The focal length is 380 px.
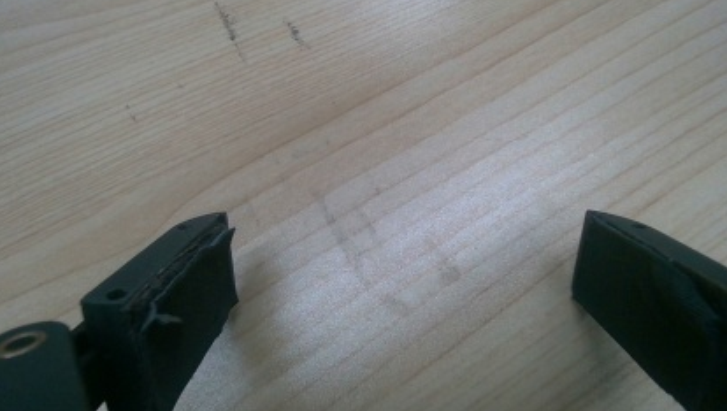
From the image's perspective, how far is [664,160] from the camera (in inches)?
4.44

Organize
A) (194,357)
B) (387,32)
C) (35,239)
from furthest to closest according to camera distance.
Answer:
(387,32)
(35,239)
(194,357)

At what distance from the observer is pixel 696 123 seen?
117 mm

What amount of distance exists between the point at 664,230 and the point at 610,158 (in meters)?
0.025

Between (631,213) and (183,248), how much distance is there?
115 mm

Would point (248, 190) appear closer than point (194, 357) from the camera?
No

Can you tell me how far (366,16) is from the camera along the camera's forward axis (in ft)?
0.466

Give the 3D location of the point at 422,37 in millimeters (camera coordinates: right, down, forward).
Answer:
(21, -60, 137)

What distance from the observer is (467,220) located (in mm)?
109

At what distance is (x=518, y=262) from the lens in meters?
0.103

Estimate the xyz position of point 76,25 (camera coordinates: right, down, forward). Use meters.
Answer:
(-0.113, -0.071, 0.149)

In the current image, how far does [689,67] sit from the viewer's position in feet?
0.411

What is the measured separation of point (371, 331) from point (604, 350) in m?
0.058

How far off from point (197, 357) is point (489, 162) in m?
0.092

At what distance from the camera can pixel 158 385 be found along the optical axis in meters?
0.060

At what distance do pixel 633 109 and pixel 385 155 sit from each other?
0.080 m

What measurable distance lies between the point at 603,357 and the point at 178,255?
0.099 m

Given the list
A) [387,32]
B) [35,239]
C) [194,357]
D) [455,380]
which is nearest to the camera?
[194,357]

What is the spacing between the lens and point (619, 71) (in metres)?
0.126

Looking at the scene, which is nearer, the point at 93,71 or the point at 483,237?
the point at 483,237

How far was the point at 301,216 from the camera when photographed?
112mm

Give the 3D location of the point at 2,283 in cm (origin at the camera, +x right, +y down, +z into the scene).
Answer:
(-10.5, 2.3, 11.0)

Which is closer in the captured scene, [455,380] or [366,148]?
[455,380]
